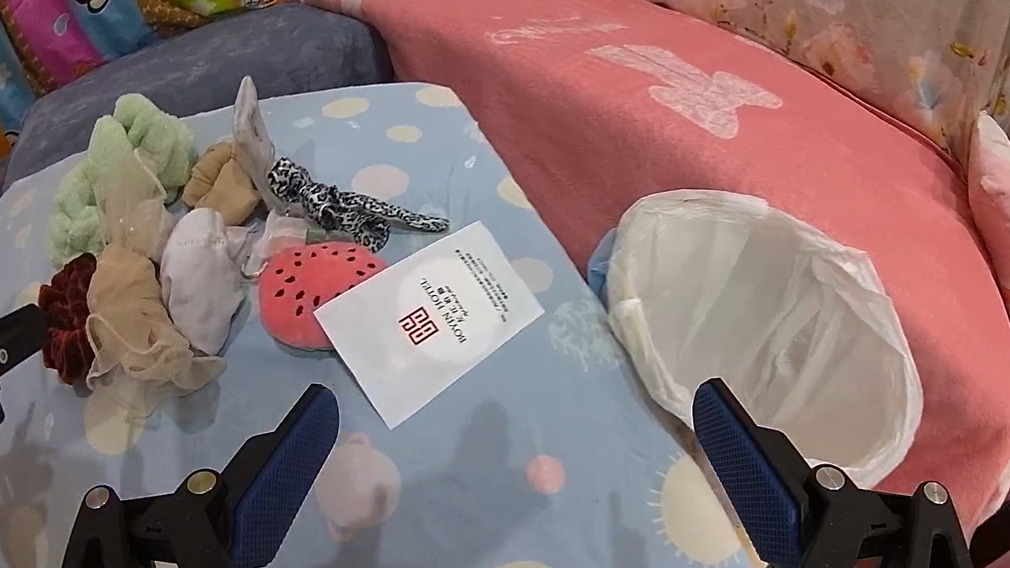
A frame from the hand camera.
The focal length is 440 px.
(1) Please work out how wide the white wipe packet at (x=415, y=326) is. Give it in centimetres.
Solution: About 6.6 cm
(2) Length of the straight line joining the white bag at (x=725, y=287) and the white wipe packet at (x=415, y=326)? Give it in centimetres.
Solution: About 29.5 cm
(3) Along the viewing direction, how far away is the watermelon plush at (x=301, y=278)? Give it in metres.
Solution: About 0.198 m
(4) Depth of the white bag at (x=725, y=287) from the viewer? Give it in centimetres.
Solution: About 37.6 cm
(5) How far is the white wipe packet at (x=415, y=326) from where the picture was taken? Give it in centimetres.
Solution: About 21.0 cm
